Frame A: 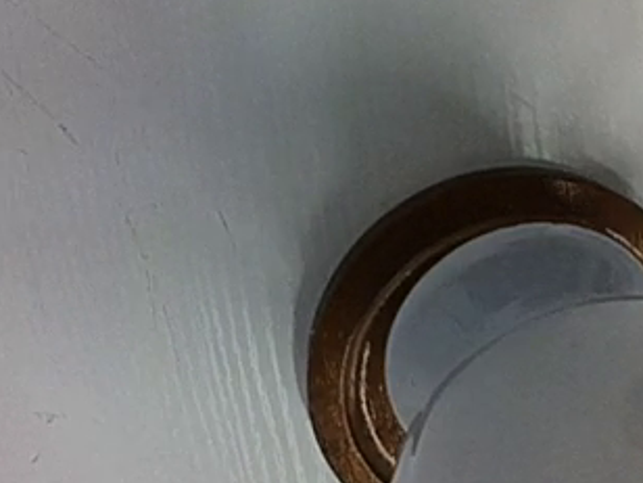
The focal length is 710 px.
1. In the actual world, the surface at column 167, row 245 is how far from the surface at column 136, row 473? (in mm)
70 mm
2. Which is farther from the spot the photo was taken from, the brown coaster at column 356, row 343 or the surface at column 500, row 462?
the brown coaster at column 356, row 343
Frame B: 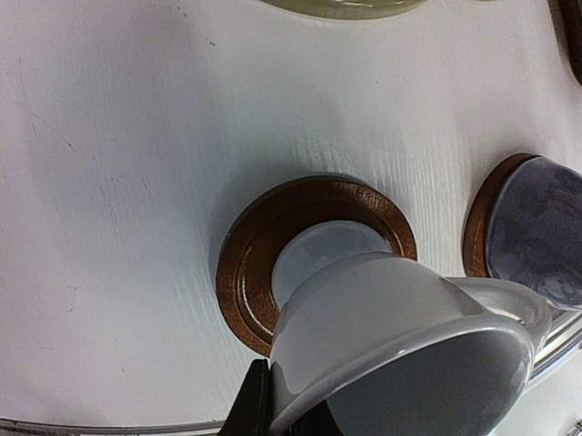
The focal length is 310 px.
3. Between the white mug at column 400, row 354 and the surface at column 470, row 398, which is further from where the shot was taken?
the surface at column 470, row 398
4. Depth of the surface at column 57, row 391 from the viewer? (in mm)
166 mm
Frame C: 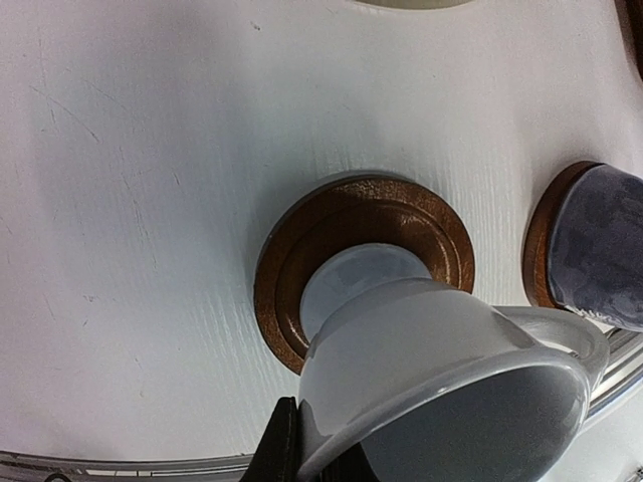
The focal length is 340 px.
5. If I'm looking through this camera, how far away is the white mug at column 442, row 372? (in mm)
56 mm
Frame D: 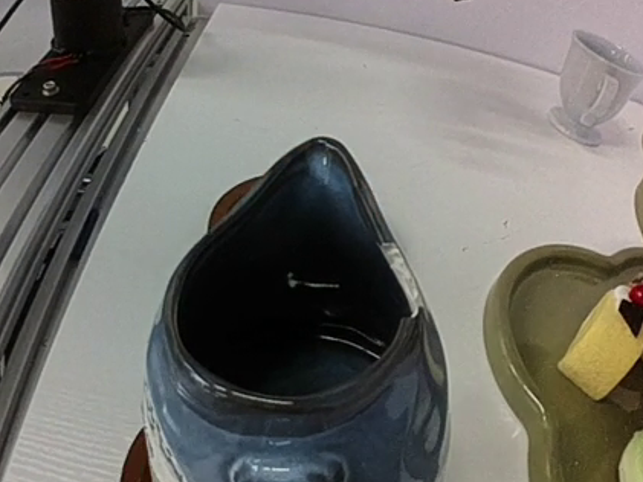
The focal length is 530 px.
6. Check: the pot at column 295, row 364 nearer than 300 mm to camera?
yes
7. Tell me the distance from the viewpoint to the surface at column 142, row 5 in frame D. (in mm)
489 mm
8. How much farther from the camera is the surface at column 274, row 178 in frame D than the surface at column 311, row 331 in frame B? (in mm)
47 mm
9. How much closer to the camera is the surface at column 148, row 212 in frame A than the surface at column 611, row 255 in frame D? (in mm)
202 mm
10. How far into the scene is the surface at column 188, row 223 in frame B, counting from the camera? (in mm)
148 mm
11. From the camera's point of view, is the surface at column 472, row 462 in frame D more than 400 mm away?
no
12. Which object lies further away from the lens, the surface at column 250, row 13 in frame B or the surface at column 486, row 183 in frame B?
the surface at column 486, row 183 in frame B
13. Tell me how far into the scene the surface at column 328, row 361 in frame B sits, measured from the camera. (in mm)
60 mm
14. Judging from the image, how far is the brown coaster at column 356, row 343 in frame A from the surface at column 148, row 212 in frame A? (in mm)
61 mm
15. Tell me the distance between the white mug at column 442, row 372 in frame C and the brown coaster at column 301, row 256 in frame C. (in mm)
95 mm
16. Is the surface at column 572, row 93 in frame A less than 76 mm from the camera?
no
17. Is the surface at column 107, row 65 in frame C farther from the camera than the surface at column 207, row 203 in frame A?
no
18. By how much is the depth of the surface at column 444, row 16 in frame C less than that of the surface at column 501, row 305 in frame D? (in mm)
165 mm
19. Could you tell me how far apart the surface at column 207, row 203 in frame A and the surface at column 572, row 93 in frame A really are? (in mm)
95 mm
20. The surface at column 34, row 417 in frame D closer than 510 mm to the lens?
yes
